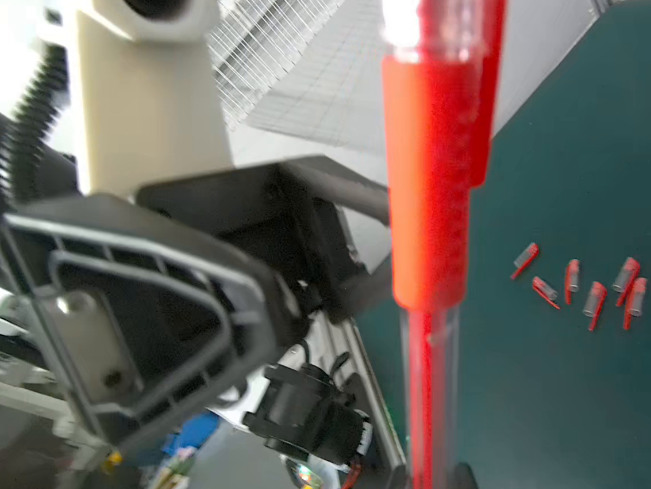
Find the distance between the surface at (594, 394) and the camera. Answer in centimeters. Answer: 29.5 centimeters.
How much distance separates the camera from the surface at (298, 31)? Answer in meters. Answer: 0.606 meters.
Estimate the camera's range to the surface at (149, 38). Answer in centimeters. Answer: 14.8 centimeters.
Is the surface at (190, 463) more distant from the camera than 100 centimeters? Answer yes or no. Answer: No.
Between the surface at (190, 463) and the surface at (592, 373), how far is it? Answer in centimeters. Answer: 76.3 centimeters.
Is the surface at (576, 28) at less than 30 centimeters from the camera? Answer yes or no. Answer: No.
